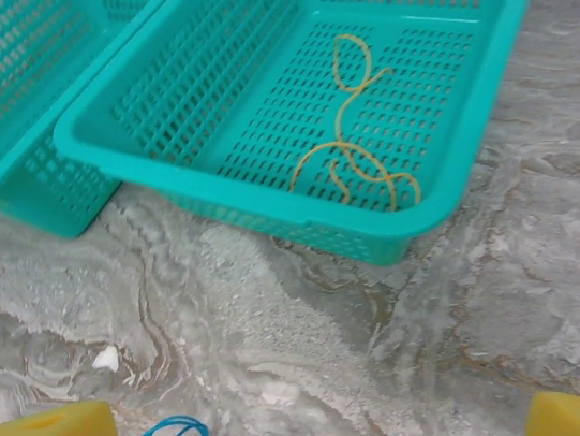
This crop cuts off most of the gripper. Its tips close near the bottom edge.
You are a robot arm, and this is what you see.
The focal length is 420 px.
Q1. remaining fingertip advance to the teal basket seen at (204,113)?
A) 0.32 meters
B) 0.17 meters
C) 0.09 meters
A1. A

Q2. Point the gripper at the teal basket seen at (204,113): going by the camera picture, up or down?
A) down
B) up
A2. B

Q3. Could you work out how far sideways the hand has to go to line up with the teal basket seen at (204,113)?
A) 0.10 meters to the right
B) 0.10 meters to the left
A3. B

